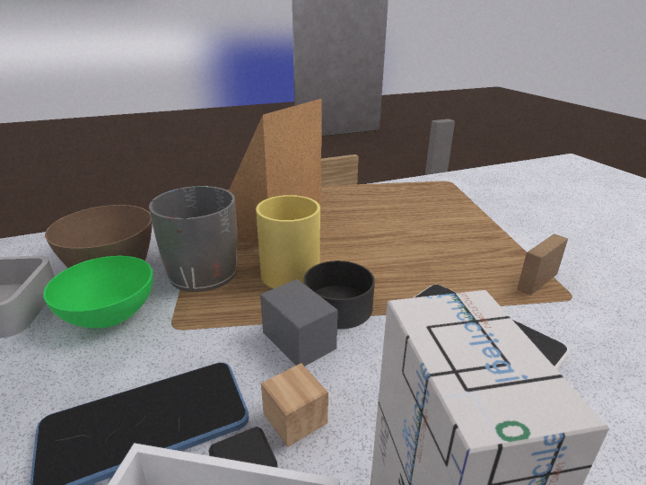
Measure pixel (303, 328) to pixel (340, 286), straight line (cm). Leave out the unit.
13

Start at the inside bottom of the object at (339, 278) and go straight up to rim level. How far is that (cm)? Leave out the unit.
3

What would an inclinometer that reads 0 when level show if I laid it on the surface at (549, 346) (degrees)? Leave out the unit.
0

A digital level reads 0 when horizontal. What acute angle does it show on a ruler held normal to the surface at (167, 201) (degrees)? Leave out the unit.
0

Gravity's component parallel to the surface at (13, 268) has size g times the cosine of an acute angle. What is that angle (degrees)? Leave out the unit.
0

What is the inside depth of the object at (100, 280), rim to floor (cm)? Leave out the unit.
4

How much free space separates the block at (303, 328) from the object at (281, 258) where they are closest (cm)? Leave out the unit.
5

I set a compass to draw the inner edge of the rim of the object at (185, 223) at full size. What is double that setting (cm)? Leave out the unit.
8

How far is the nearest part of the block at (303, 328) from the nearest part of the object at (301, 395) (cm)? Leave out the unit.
3

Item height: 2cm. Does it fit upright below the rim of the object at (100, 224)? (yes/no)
Yes

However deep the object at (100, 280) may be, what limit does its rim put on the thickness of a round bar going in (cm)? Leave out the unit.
9

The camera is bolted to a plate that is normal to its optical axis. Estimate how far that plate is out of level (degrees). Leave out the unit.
61

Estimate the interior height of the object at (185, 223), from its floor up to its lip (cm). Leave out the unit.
9

